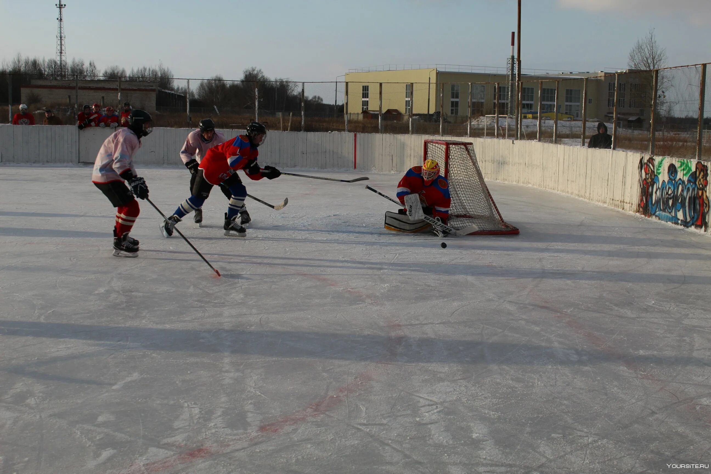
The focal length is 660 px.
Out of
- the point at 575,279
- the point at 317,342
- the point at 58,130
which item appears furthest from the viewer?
the point at 58,130

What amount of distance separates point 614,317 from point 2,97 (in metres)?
18.3

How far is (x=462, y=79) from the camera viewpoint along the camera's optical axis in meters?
34.1

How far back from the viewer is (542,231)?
7828 mm

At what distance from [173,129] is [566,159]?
389 inches

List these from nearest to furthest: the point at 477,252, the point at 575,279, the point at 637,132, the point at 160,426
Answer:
the point at 160,426, the point at 575,279, the point at 477,252, the point at 637,132

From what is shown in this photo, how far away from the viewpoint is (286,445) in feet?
8.84

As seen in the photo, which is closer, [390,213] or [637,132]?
[390,213]

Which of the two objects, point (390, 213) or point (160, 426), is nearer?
point (160, 426)

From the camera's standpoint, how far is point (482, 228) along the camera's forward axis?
25.5 feet

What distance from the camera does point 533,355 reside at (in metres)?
3.76

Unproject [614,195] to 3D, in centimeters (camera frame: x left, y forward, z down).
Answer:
(-381, 977, -62)

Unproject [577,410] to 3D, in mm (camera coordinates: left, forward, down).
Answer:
(-1022, 3055, 799)

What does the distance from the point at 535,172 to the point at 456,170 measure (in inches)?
160

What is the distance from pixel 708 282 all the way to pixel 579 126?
6.28 meters

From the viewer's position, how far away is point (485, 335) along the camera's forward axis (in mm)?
4109

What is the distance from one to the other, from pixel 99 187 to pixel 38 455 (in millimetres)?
4013

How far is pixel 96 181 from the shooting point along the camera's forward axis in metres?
6.09

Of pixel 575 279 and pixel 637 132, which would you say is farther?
pixel 637 132

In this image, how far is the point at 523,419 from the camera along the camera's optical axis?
2.95 m

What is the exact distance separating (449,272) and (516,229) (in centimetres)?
214

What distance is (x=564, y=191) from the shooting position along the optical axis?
1151 cm

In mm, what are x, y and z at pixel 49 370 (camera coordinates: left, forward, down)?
(1585, 3428, 691)
